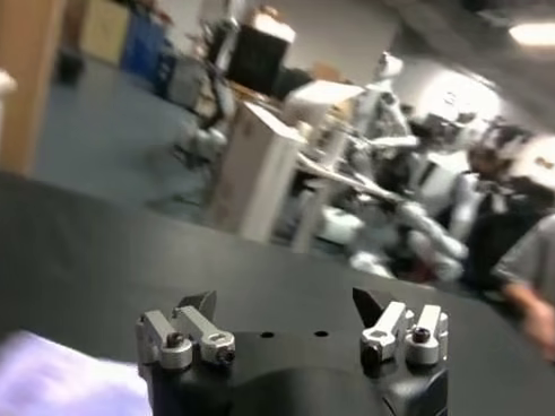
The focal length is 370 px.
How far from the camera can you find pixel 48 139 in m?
2.722

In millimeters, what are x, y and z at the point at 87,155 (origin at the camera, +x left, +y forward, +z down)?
(1430, 2760, -394)

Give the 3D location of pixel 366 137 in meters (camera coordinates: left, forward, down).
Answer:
(-0.704, 2.946, -0.557)

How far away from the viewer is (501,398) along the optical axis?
506mm

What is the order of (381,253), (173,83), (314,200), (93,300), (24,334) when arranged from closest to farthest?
(24,334) → (93,300) → (314,200) → (381,253) → (173,83)

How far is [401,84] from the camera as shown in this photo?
259.41 inches

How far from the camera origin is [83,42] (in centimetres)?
679.2

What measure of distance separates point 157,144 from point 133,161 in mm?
720

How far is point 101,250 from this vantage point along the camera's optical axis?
1.459 feet

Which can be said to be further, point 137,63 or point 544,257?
point 137,63

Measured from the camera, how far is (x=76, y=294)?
1.199 feet

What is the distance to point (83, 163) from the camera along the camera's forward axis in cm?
261.1

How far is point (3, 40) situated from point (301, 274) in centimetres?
204.2

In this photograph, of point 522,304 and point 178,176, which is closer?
point 522,304

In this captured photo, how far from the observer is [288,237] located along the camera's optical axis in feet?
9.015

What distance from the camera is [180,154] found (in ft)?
12.072

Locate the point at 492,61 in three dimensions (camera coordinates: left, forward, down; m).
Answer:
(-3.530, 6.109, -2.403)

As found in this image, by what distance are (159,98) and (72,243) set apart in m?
5.915

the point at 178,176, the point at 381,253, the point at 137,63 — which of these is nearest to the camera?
the point at 178,176

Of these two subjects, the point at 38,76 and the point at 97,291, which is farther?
the point at 38,76

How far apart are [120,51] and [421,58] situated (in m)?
5.480

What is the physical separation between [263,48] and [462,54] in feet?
18.121

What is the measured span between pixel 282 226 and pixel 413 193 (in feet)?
4.003
